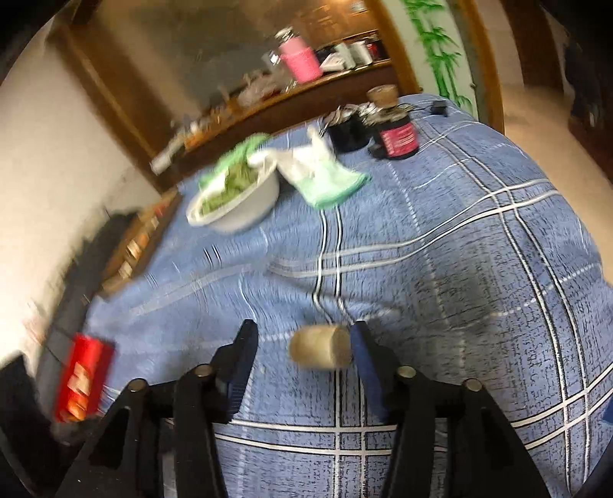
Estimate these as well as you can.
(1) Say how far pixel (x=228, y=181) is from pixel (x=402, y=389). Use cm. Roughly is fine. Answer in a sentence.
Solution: Measured in 3D, the distance from pixel (x=228, y=181) to pixel (x=402, y=389) is 31 cm.
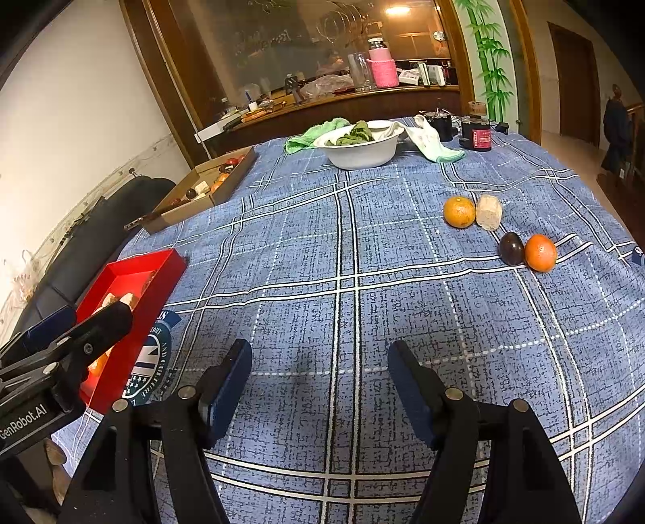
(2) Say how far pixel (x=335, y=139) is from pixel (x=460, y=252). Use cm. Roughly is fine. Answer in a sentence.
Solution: Measured in 3D, the distance from pixel (x=335, y=139) to pixel (x=460, y=252) is 31 cm.
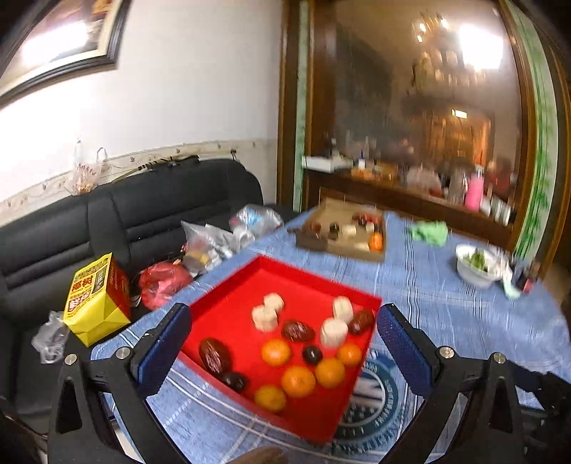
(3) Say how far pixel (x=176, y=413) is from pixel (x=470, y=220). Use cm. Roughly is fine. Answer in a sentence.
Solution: Measured in 3D, the distance from pixel (x=176, y=413) to pixel (x=470, y=220) is 108 cm.
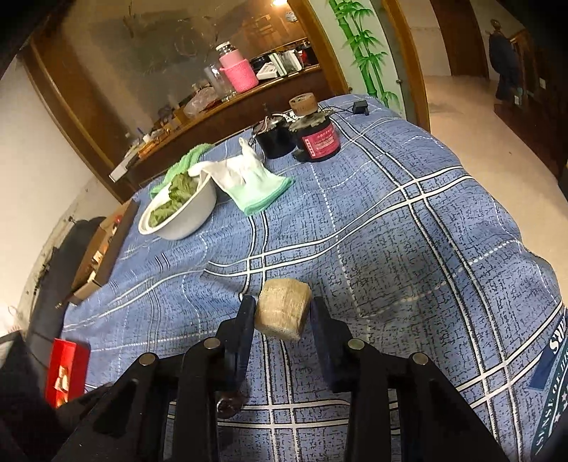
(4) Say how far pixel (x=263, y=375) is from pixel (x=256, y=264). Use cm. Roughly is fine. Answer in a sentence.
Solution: Measured in 3D, the distance from pixel (x=263, y=375) to pixel (x=256, y=264) is 10 cm.
